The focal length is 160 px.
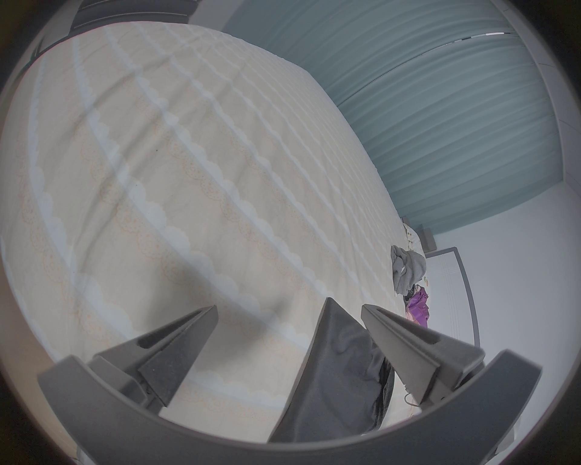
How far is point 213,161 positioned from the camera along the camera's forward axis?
15.4cm

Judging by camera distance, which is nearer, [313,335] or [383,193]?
[313,335]

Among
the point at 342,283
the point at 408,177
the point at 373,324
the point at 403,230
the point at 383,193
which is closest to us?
the point at 373,324

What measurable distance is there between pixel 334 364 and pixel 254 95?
47.4 centimetres

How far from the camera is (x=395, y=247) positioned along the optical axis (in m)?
0.591

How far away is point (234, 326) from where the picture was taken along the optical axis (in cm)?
12.2

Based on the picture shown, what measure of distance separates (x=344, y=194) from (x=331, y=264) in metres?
0.208

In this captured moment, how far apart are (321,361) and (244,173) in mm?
251

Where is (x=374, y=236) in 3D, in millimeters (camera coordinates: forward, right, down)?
(457, 266, 11)

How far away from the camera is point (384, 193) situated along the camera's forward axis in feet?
2.965

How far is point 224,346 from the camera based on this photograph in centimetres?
10.9

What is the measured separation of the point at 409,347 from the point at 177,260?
0.502 feet

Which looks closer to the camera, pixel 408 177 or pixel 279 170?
pixel 279 170

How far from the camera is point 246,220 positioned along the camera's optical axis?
0.541ft

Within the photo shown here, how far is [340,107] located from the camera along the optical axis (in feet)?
3.638

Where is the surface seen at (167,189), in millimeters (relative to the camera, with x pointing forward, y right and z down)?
(114, -106, -38)

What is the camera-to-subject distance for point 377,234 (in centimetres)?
49.5

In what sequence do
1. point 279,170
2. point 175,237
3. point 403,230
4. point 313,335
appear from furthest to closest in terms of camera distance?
point 403,230
point 279,170
point 313,335
point 175,237

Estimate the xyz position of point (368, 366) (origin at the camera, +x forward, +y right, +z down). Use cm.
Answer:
(22.4, 15.3, 25.8)

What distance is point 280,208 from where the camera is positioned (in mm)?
206

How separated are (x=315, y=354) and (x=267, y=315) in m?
0.084

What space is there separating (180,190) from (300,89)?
634mm

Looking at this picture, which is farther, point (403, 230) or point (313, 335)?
point (403, 230)
